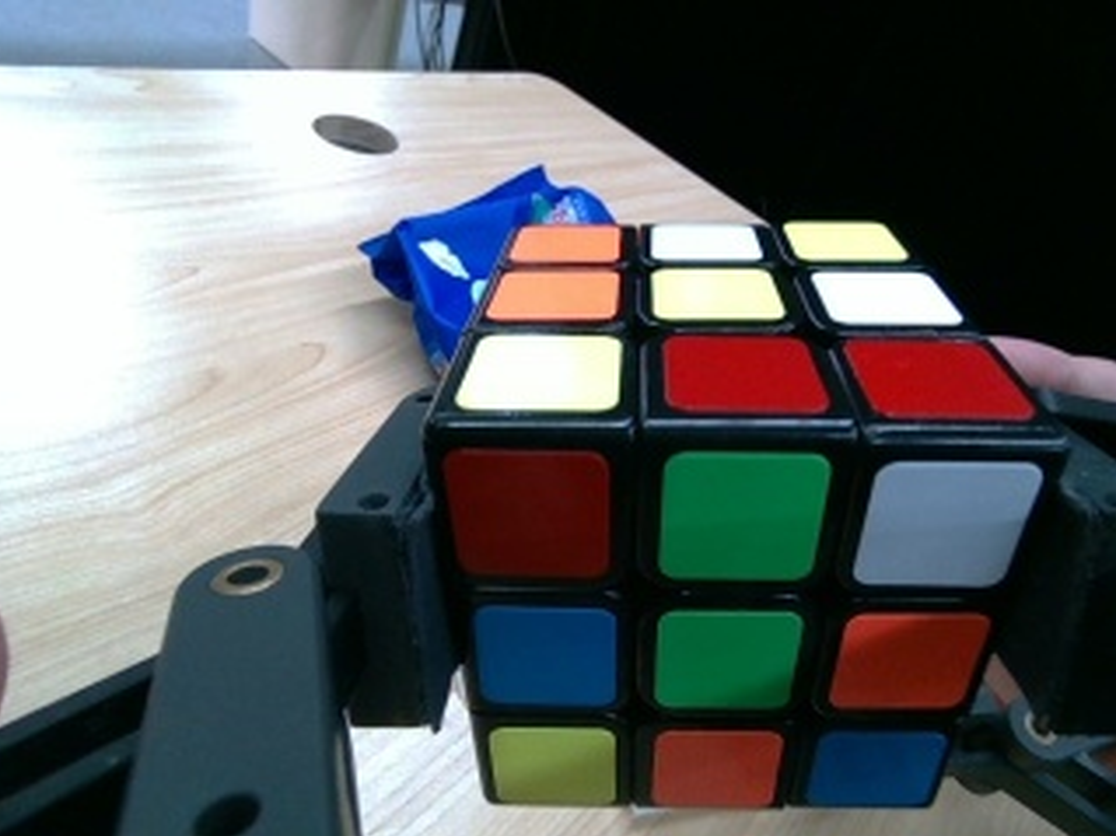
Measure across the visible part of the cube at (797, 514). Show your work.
True size: about 5.9 cm
Edge pixels: (439, 514), (1030, 514)
Size in the image = 1030 - 439 = 591 px
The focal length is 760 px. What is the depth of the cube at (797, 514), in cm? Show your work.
Depth = focal length * true size / size in the image = 760 * 5.9 / 591 = 7.6 cm
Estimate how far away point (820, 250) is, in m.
0.107
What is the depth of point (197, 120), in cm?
40.2
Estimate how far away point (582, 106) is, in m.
0.631
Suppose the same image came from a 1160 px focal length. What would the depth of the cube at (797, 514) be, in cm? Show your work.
Depth = focal length * true size / size in the image = 1160 * 5.9 / 591 = 11.6 cm
